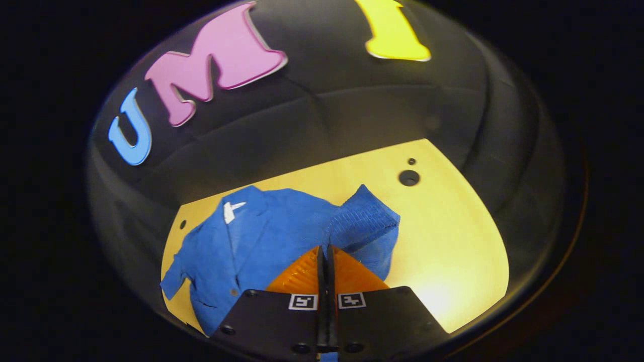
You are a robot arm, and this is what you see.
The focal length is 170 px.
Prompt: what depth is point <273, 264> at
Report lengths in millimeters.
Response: 283 millimeters

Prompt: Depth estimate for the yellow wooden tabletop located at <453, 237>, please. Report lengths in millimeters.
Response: 214 millimeters

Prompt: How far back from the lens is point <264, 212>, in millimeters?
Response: 392 millimeters

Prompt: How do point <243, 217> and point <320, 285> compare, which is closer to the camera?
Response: point <320, 285>

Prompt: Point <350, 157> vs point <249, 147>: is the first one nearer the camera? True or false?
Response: false

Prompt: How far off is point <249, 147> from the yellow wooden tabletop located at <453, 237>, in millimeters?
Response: 529 millimeters

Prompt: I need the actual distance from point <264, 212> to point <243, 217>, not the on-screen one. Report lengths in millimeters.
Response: 79 millimeters

